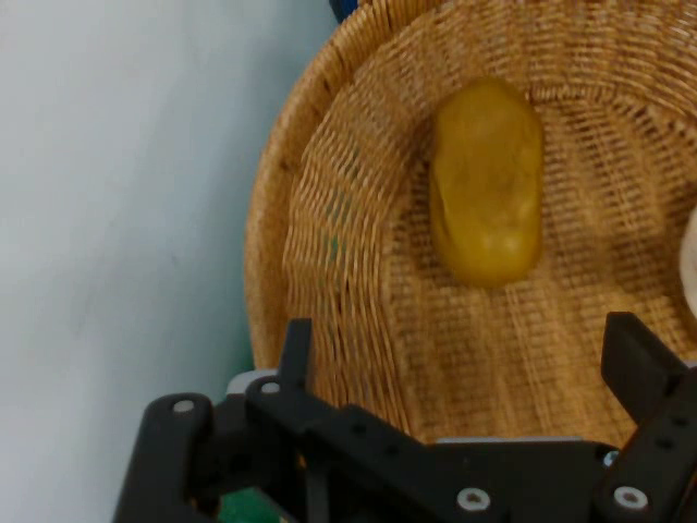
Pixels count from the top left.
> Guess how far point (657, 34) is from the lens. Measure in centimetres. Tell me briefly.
The z-distance from the camera to point (657, 34) is 28.8 centimetres.
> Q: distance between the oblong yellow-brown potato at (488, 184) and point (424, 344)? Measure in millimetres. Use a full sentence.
The 3D distance between the oblong yellow-brown potato at (488, 184) and point (424, 344) comes to 82 millimetres.
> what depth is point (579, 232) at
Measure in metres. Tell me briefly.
The camera sees point (579, 232) at a depth of 0.295 metres.
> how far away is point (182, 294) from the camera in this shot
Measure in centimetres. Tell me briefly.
The depth of point (182, 294) is 45.3 centimetres.
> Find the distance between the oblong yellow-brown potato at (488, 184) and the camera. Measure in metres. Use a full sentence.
Relative to the camera, the oblong yellow-brown potato at (488, 184) sits at a depth of 0.258 metres.
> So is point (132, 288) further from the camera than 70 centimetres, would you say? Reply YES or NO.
NO
